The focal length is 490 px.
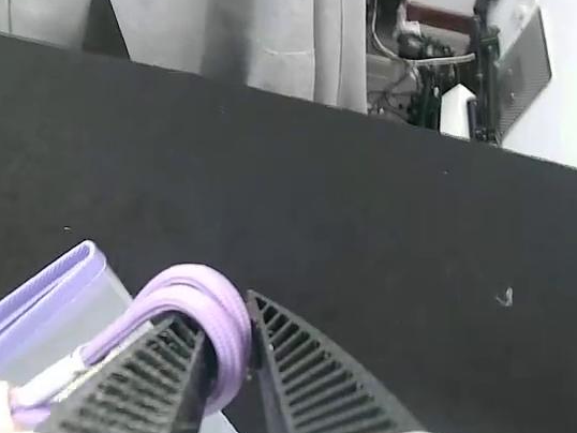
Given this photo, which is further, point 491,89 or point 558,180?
point 491,89

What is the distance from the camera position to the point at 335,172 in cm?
48.0

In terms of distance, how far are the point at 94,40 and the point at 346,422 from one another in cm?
72.2

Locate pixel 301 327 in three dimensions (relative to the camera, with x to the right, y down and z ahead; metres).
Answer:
(0.003, 0.026, 0.114)

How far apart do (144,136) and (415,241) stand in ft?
0.925

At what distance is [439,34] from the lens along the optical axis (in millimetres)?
1650

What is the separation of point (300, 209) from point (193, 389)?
1.163ft

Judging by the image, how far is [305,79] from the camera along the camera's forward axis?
0.703 m

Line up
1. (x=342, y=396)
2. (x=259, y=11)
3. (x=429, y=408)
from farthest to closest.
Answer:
(x=259, y=11), (x=429, y=408), (x=342, y=396)

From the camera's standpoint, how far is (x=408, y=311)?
1.353 feet

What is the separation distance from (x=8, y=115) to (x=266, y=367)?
0.482 metres

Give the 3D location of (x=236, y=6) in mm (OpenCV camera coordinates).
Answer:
(-71, -285, 661)

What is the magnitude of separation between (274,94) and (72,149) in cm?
21.4

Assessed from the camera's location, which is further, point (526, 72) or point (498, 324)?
point (526, 72)

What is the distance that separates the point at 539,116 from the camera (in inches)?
44.09

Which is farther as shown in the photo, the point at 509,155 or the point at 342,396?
the point at 509,155

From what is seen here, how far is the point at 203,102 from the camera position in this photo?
511mm

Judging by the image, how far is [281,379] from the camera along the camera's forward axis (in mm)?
98

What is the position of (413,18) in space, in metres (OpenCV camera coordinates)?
(0.427, -0.678, 1.692)

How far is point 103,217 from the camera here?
1.406 ft

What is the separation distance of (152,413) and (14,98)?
0.502 meters

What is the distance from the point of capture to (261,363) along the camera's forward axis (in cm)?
11.5

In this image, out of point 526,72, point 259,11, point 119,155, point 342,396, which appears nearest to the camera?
point 342,396
